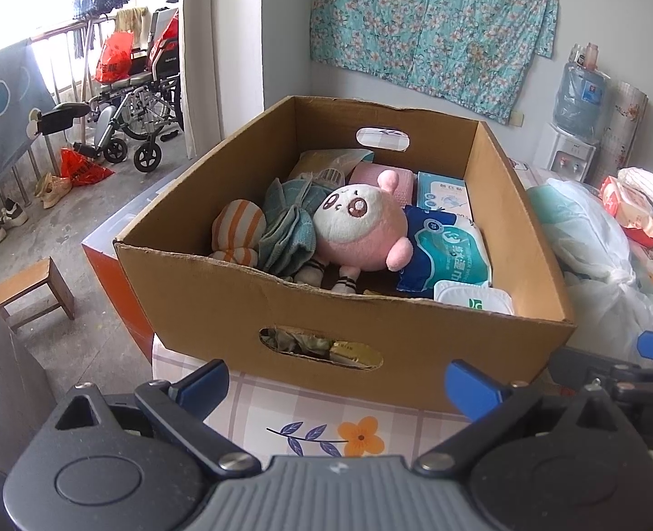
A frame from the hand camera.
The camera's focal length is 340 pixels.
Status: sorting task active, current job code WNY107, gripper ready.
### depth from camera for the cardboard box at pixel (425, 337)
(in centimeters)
17.6 centimeters

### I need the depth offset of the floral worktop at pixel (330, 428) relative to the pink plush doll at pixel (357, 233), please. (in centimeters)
-7.8 centimeters

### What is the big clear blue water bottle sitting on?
A white water dispenser

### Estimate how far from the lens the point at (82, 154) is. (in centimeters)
164.9 centimeters

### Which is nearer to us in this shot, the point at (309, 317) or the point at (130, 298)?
The point at (309, 317)

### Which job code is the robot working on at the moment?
WNY107

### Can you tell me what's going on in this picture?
A robot gripper faces an open cardboard box holding a pink plush toy, a cloth and various packages on a table with a flowered cover, with a wheelchair and a water dispenser in the background.

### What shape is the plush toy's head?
It is round, with small rounded ears.

